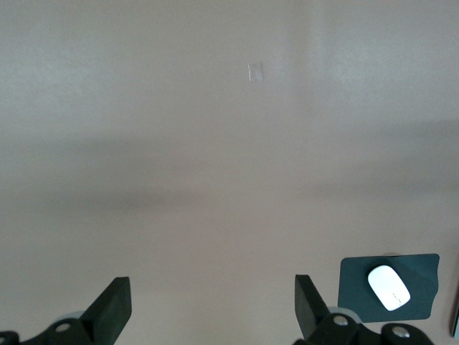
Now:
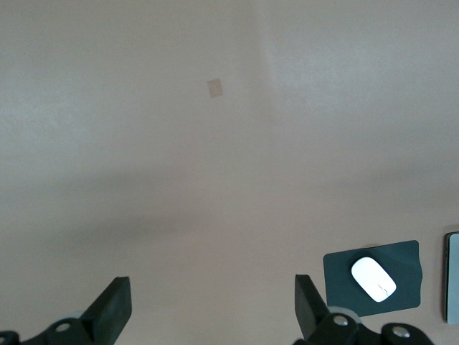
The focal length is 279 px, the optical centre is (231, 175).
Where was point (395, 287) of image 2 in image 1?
[409, 298]
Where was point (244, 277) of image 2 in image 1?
[259, 272]
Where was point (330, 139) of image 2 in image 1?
[368, 140]
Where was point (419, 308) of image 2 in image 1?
[428, 320]
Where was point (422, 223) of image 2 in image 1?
[447, 237]
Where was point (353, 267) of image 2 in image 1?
[370, 273]
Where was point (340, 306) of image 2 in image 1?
[350, 310]
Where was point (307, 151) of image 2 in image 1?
[343, 150]
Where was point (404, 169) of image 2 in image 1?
[439, 181]
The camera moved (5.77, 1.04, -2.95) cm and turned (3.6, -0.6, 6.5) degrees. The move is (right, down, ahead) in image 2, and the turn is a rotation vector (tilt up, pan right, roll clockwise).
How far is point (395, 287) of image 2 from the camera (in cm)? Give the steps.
Match in image 1: (409, 298)
Lens distortion: small
Corrected for the turn = (409, 298) rotated by (-3.6, 0.6, -6.5) degrees = (433, 298)
Parallax in x = 433 - 395 = 38 px
Pixels from centre = 433 - 231 = 202 px
Depth = (focal length · move right - pixels from centre · move ahead) / parallax = (279 · 5.77 - 202 · (-2.95)) / 38 = (1609.83 - (-595.9)) / 38 = 2205.73 / 38 = 58.0 cm
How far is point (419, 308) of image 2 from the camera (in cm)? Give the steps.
Match in image 1: (428, 320)
Lens distortion: small
Corrected for the turn = (428, 320) rotated by (-3.6, 0.6, -6.5) degrees = (456, 319)
Parallax in x = 456 - 419 = 37 px
Pixels from centre = 456 - 231 = 225 px
Depth = (focal length · move right - pixels from centre · move ahead) / parallax = (279 · 5.77 - 225 · (-2.95)) / 37 = (1609.83 - (-663.75)) / 37 = 2273.58 / 37 = 61.4 cm
